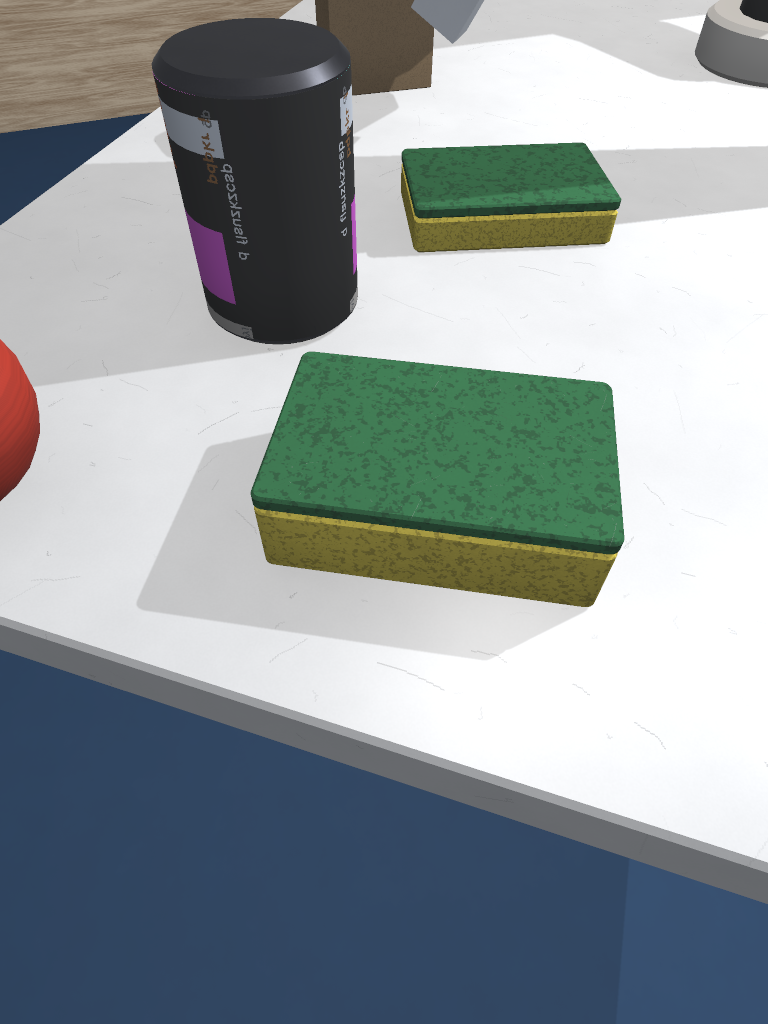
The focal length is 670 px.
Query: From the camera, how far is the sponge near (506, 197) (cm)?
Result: Around 35.0 cm
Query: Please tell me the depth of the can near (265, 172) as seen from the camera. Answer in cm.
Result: Around 24.7 cm
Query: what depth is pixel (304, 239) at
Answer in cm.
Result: Around 27.2 cm
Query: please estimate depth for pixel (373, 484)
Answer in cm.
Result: Around 20.8 cm
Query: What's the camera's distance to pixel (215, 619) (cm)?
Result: Around 22.0 cm
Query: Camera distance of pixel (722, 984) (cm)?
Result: Around 90.3 cm
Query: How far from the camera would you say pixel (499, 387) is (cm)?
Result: Around 23.7 cm
